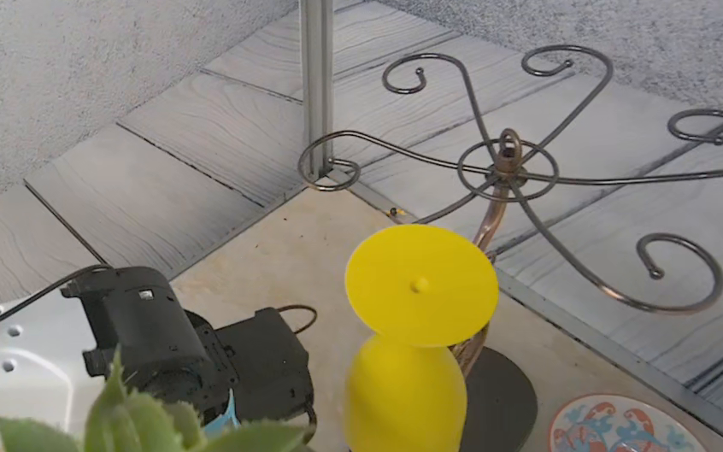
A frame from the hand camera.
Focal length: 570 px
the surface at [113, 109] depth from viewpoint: 64.9 cm
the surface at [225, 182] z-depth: 77.6 cm
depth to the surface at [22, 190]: 64.0 cm
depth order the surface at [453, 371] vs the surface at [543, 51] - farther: The surface at [543, 51]
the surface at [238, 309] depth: 71.7 cm
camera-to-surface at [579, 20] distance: 63.3 cm
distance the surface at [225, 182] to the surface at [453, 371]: 47.4 cm
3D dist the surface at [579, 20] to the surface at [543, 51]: 4.0 cm
